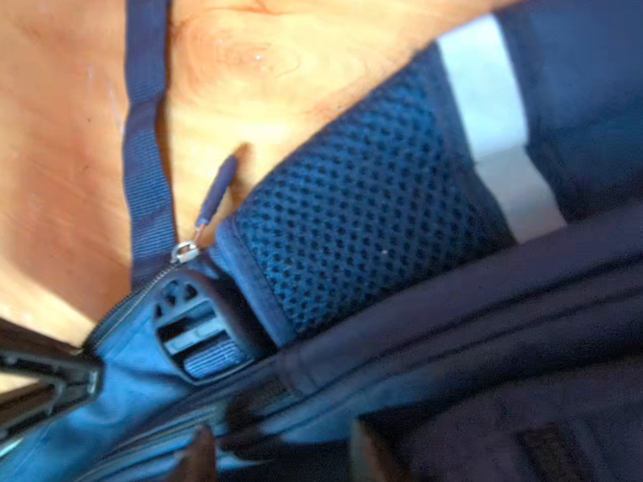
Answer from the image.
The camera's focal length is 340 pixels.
> Starting from the centre of the picture, which direction leads away from the black buckle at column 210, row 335, right or left?
right
> Which direction, right or left, would you tug the black buckle to get it nearer the middle of the image?
right
